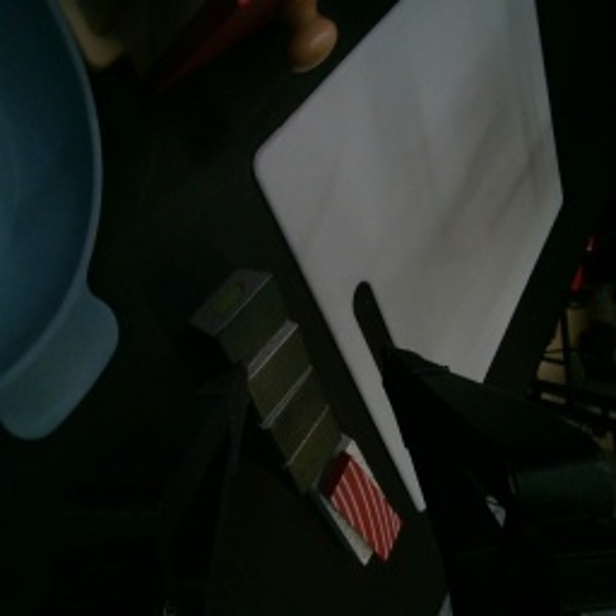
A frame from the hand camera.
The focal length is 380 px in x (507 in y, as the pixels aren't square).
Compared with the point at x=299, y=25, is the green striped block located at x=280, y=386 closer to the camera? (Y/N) N
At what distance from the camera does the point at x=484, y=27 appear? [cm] Somewhere near 33.1 centimetres.
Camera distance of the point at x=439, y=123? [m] It's about 0.307 metres away.
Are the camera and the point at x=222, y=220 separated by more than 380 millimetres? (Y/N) N
